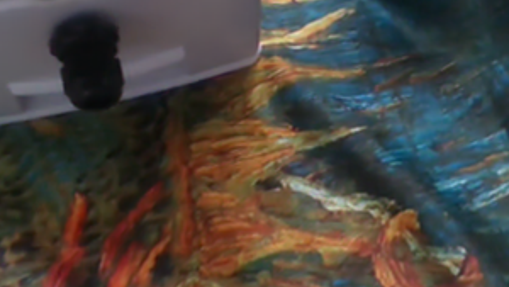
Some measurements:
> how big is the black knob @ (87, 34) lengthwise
4.0cm
